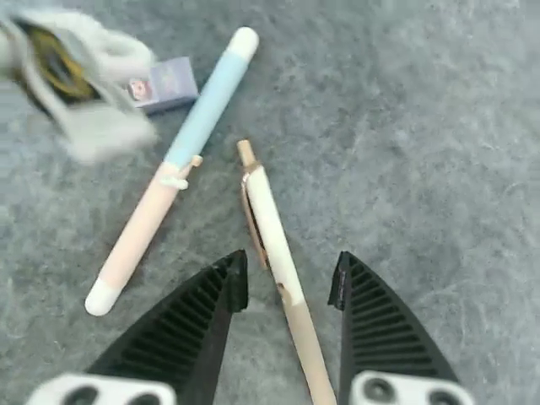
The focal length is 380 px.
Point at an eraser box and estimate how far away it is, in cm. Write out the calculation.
Location: (161, 84)
Opposite edges: (156, 64), (168, 108)
Span in the image = √((168 − 156)² + (108 − 64)²) = 46 px
Physical span ≈ 2.0 cm
Depth = focal length × physical span ÷ span in the image = 380 × 2.0 ÷ 46 = 16.5 cm
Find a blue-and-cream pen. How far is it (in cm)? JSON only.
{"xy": [170, 169], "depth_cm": 17.1}
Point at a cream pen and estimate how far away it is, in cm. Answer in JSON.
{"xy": [274, 245], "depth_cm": 18.1}
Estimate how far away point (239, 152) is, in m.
0.188
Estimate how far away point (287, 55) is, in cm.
19.6
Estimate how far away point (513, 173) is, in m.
0.213
